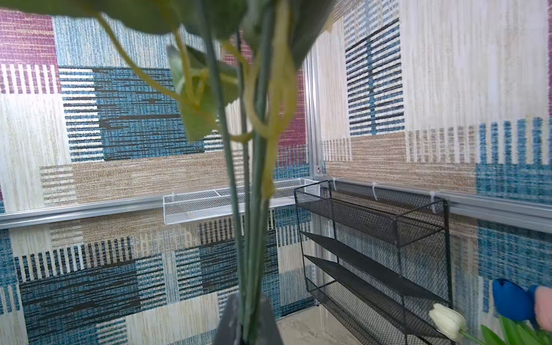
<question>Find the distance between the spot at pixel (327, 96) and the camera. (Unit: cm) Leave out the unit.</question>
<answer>74.8</answer>
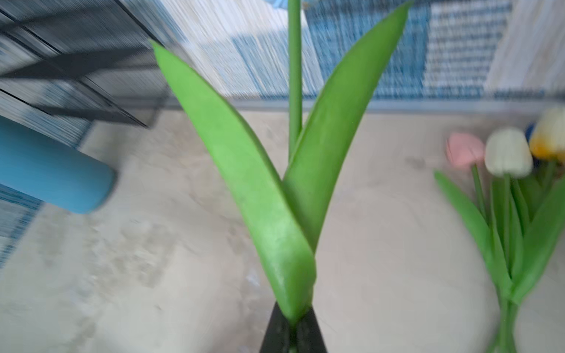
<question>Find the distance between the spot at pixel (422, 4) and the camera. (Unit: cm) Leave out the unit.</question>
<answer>25.4</answer>
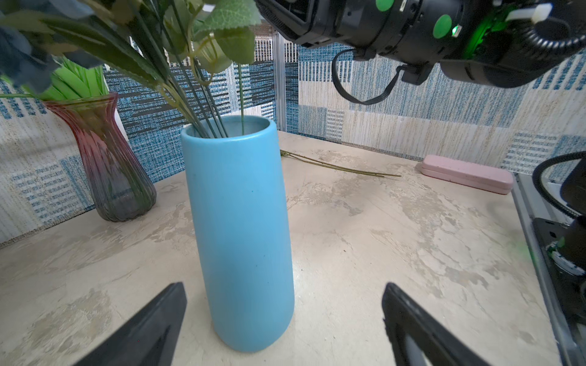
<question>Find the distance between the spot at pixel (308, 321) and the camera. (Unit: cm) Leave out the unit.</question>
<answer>24.3</answer>
